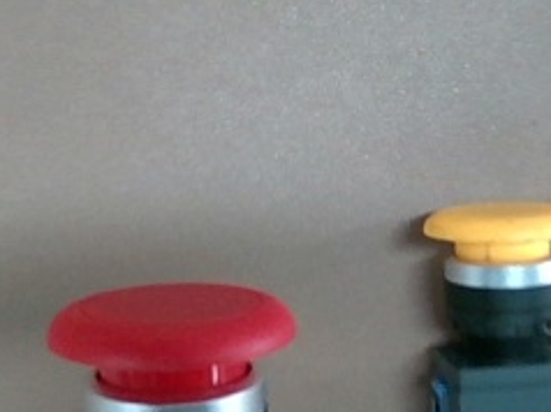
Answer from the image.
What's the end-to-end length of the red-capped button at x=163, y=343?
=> 0.036 metres or so.
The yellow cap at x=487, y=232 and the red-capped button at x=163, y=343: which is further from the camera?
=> That's the yellow cap.
